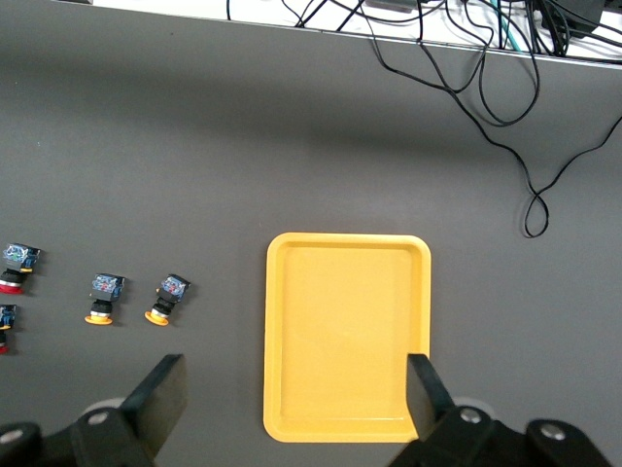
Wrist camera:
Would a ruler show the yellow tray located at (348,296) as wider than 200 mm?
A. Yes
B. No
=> A
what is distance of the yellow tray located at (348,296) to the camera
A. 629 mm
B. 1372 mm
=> A
